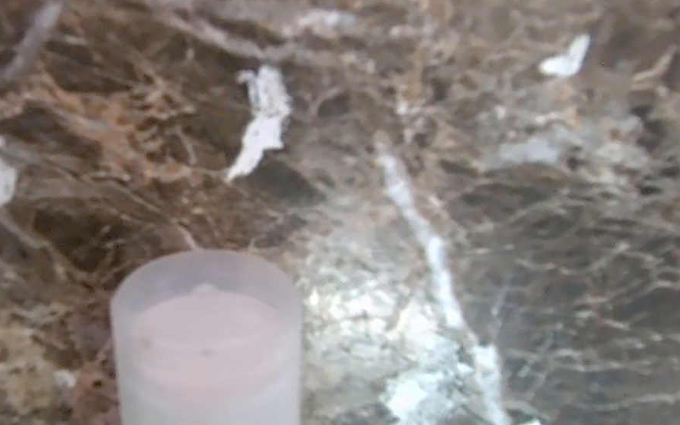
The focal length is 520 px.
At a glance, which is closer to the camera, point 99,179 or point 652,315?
point 99,179

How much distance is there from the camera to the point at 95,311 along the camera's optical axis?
7.4 cm

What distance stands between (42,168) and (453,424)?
0.279 ft

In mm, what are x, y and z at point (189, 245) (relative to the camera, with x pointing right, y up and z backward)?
(-23, -5, -76)

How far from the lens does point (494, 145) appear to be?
0.09 meters

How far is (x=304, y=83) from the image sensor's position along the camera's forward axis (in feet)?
0.24

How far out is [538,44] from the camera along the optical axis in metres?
0.08

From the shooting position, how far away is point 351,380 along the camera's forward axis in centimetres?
9.4

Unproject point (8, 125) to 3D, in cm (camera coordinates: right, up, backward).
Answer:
(-4.5, 1.1, -6.2)

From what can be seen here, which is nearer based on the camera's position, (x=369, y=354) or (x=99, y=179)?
(x=99, y=179)

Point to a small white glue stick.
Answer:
(204, 364)

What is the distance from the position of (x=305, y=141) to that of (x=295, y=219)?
0.038ft

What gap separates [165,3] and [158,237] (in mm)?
31

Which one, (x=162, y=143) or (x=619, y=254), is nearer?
(x=162, y=143)

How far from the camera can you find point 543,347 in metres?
0.10

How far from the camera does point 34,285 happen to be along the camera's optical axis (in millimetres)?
70

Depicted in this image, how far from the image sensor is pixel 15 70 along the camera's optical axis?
61mm
